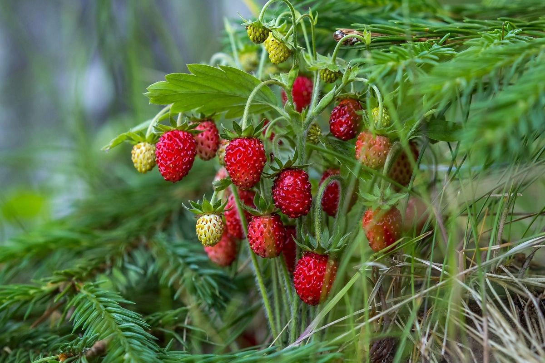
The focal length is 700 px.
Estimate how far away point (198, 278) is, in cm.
24.3
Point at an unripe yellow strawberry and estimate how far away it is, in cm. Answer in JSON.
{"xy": [210, 229], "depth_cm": 19.6}
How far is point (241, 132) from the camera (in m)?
0.193
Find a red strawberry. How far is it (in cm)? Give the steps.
Position in the image: (314, 277)
Edge pixels: (308, 304), (319, 254)
Span in pixels = √((319 − 308)² + (304 − 254)²) = 51 px
Real span ≈ 1.4 cm
Distance from the camera = focal length × real span / span in pixels = 700 × 1.4 / 51 = 19.2 cm
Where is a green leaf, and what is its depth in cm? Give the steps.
Position in the image: (210, 91)
Edge pixels: (147, 88), (274, 95)
Span in pixels = √((274 − 147)² + (95 − 88)²) = 127 px
Real span ≈ 3.6 cm
Distance from the camera = focal length × real span / span in pixels = 700 × 3.6 / 127 = 19.8 cm
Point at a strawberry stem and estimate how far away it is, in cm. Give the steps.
Position in the image: (255, 264)
Edge pixels: (233, 185), (275, 337)
Span in pixels = √((275 − 233)² + (337 − 185)²) = 158 px
Real span ≈ 4.7 cm
Distance from the camera = focal length × real span / span in pixels = 700 × 4.7 / 158 = 20.8 cm
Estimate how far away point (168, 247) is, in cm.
26.4
